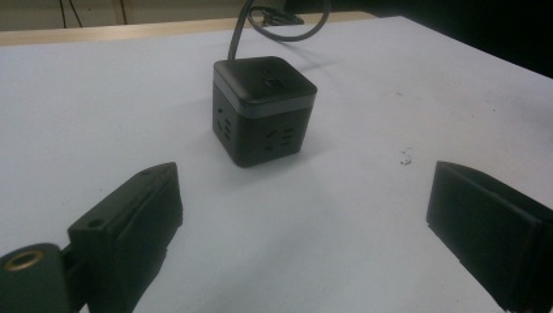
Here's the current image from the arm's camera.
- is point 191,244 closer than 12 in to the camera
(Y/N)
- Y
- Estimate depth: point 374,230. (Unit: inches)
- 7.4 in
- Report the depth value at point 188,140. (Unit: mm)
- 223 mm
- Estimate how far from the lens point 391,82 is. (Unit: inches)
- 14.2 in
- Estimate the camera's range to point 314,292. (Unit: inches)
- 5.9 in
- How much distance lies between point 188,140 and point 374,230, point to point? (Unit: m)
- 0.152 m
